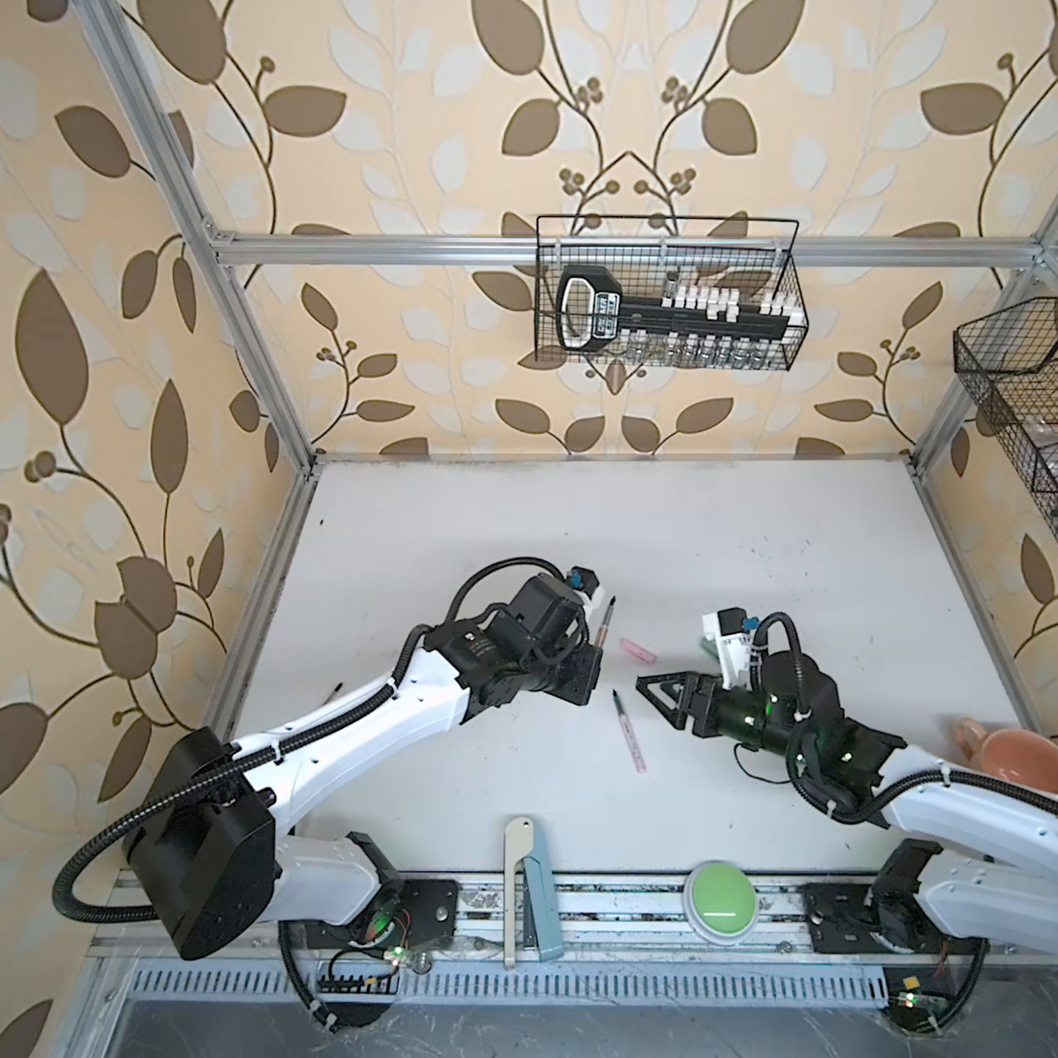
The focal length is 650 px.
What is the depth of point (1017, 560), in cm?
101.1
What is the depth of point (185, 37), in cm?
76.4
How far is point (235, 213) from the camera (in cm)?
91.8
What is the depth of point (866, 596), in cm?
104.0
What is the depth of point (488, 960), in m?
0.73
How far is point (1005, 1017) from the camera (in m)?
0.69
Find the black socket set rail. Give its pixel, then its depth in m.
(592, 309), 0.847 m
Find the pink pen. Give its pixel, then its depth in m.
(633, 744), 0.883 m
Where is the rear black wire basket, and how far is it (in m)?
(612, 293), 0.828 m
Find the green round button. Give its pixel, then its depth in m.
(719, 905), 0.741 m
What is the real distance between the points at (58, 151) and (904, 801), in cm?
107.1
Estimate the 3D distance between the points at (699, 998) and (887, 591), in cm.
64.4
